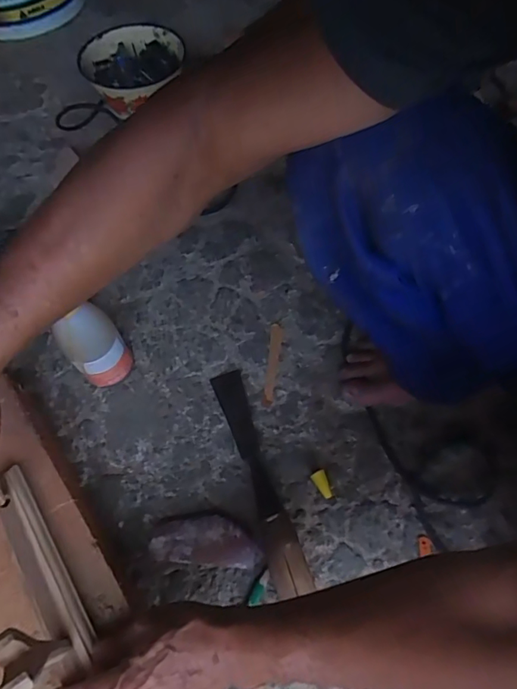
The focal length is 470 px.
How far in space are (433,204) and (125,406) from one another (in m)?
0.451

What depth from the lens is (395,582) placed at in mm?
325

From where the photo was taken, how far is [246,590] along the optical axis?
50.3cm

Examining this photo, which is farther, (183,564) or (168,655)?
(183,564)

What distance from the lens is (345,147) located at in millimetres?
274

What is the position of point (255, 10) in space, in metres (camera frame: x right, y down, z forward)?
(-0.006, -0.748, 1.062)

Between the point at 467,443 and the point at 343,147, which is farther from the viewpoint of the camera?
the point at 467,443

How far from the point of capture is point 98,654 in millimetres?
405

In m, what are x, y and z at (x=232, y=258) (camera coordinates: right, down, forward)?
(-0.039, -0.129, 0.709)

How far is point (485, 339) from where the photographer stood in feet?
1.260

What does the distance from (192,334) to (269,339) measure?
0.346 ft

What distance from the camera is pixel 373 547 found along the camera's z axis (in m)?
0.522

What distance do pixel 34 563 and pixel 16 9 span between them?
3.332 ft

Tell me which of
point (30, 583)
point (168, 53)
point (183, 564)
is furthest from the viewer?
point (168, 53)

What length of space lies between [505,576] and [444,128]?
0.263 m

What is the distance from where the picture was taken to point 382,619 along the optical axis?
12.22 inches

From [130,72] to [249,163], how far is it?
643 mm

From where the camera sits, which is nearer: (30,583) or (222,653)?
(222,653)

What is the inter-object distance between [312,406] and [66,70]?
0.802 meters

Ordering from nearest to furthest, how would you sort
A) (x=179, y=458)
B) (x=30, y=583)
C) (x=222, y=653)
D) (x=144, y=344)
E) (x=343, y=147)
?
(x=343, y=147) → (x=222, y=653) → (x=30, y=583) → (x=179, y=458) → (x=144, y=344)

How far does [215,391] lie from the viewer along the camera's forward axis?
2.005 ft

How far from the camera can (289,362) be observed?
2.067ft

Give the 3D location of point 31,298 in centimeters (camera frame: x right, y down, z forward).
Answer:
(-14.9, -3.0, 31.2)
